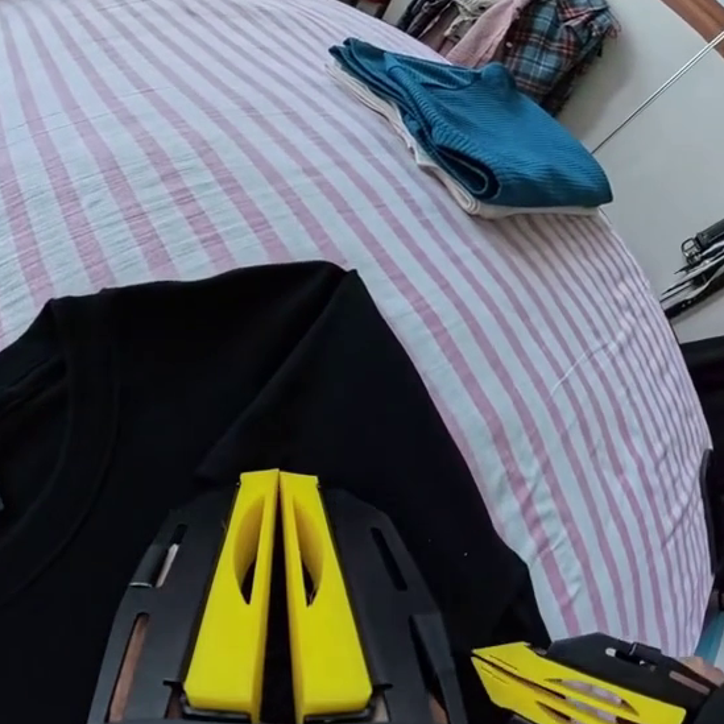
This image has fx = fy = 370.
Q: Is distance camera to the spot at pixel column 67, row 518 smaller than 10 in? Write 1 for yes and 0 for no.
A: 1
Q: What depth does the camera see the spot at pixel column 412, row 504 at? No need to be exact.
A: 8 in
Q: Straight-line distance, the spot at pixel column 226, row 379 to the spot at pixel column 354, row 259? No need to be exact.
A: 6 in
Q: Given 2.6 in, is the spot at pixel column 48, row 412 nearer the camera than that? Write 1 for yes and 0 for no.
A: 0
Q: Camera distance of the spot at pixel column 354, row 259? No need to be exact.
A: 12 in
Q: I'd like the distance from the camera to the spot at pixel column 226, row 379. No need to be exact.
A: 8 in
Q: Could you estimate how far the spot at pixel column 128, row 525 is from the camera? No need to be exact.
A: 6 in
